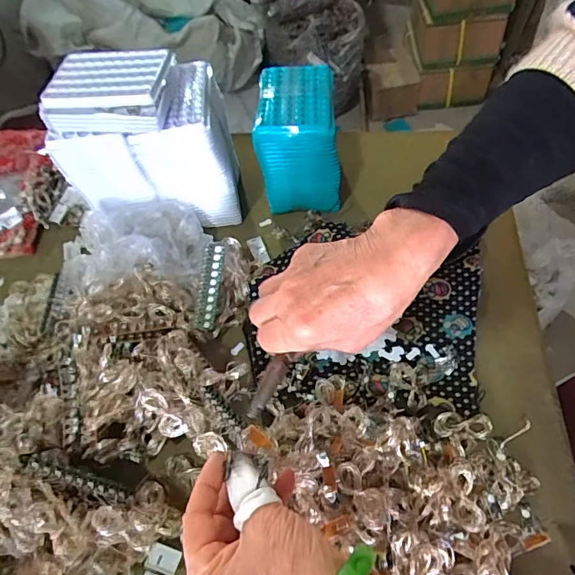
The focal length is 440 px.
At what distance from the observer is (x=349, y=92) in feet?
6.202

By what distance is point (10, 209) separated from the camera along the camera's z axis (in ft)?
2.098

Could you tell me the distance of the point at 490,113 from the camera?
287 mm

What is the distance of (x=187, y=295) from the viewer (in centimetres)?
51.2

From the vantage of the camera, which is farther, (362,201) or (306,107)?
(362,201)

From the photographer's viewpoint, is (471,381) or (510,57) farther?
(510,57)

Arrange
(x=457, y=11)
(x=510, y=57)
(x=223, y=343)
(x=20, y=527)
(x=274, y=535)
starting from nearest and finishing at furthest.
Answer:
(x=274, y=535), (x=20, y=527), (x=223, y=343), (x=457, y=11), (x=510, y=57)

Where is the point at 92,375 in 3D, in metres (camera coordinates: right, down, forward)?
(-0.190, 0.086, 0.437)

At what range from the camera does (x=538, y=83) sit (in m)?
0.280

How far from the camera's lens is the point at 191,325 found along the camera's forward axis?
490mm

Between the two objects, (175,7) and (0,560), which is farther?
(175,7)

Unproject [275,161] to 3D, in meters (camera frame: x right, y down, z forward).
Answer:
(-0.014, -0.152, 0.542)

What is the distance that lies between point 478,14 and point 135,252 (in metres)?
1.712

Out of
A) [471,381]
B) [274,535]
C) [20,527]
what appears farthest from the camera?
[471,381]

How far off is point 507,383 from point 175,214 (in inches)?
17.09

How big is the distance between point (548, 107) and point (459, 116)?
1846 millimetres

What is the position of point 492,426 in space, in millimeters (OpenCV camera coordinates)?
(204, 138, 427)

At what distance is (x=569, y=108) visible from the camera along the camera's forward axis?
10.77 inches

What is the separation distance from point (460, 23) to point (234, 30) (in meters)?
0.840

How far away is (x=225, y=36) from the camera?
5.121 feet

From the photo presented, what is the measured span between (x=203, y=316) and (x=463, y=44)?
5.681 feet

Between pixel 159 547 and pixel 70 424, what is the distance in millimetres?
143

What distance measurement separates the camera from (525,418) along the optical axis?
43.2 centimetres
